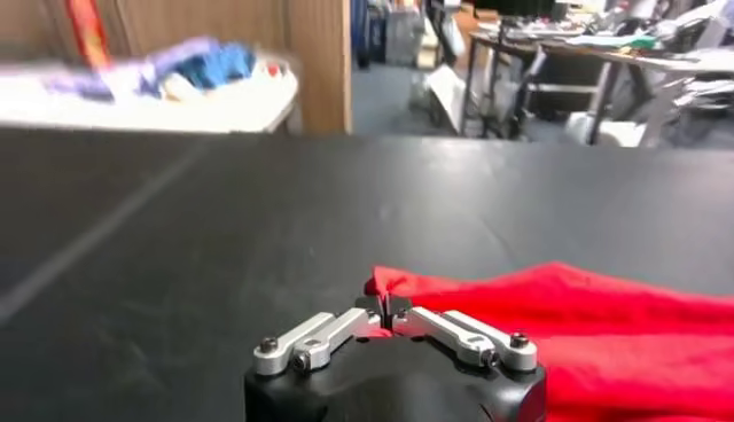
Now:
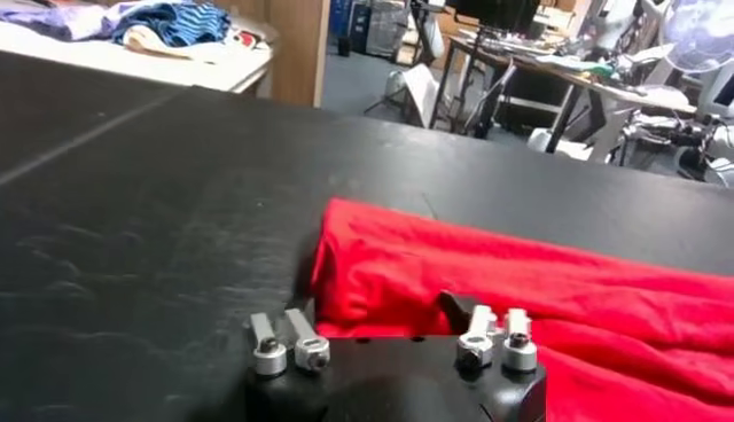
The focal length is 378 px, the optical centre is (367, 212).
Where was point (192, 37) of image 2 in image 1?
[221, 78]
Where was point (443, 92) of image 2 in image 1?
[470, 90]
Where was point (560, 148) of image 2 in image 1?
[604, 130]
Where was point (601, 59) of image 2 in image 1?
[638, 29]
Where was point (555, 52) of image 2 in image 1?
[585, 31]
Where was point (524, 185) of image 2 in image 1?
[588, 188]
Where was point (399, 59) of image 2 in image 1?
[420, 64]
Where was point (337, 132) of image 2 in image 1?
[377, 157]
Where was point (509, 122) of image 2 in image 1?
[542, 109]
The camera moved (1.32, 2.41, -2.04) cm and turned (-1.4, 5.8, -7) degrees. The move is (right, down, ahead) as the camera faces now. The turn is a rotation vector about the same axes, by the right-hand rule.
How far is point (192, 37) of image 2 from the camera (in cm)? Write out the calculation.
Match in image 1: (221, 78)
Lens distortion: small
Corrected for the turn = (221, 78) rotated by (1.4, -5.8, 7) degrees = (193, 41)
Disparity in y = 41 - 37 = 4 px, too small to triangulate
Estimated depth: about 72.0 cm
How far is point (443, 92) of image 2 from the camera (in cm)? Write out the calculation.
Match in image 1: (470, 90)
Lens distortion: small
Corrected for the turn = (470, 90) rotated by (1.4, -5.8, 7) degrees = (445, 94)
Disparity in x = 445 - 443 = 2 px, too small to triangulate
Estimated depth: about 324.5 cm
